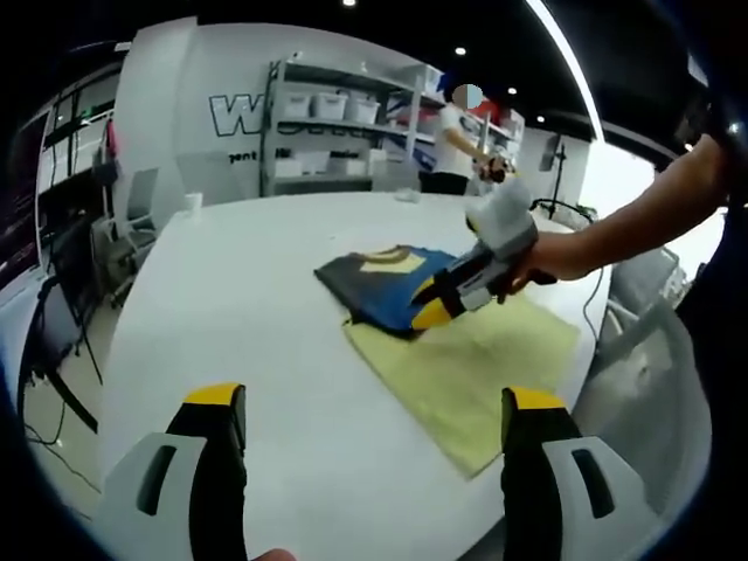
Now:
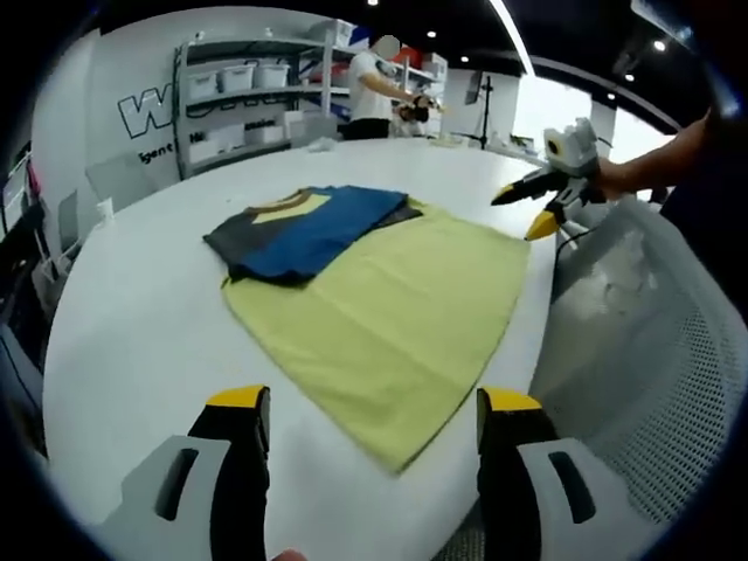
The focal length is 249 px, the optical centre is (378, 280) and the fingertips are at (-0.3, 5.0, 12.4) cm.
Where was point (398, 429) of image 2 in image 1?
[473, 450]
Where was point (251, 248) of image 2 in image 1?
[366, 295]
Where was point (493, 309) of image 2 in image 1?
[544, 377]
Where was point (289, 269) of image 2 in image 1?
[403, 324]
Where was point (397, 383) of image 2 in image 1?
[475, 421]
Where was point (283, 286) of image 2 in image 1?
[397, 337]
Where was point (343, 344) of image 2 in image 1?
[442, 389]
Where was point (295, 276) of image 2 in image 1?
[410, 332]
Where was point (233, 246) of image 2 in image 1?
[349, 289]
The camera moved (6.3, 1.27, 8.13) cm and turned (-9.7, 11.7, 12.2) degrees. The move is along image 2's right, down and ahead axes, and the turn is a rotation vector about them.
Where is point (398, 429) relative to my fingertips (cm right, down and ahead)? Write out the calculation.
Match in image 1: (473, 450)
Lens distortion: too large to triangulate
Depth by eye: about 13.5 cm
Right of the camera: about 1.3 cm
Down from the camera: about 9.3 cm
Offset = (right, down, depth) - fingertips = (1.3, 9.3, 13.5) - (-0.3, 5.0, 12.4) = (1.6, 4.3, 1.1) cm
Between the fingers? no
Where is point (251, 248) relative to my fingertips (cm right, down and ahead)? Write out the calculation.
Match in image 1: (366, 295)
Lens distortion: too large to triangulate
Depth by eye: about 28.6 cm
Right of the camera: about -16.1 cm
Down from the camera: about -4.0 cm
Offset = (right, down, depth) - fingertips = (-16.1, -4.0, 28.6) - (-0.3, 5.0, 12.4) = (-15.8, -9.0, 16.2) cm
Between the fingers? no
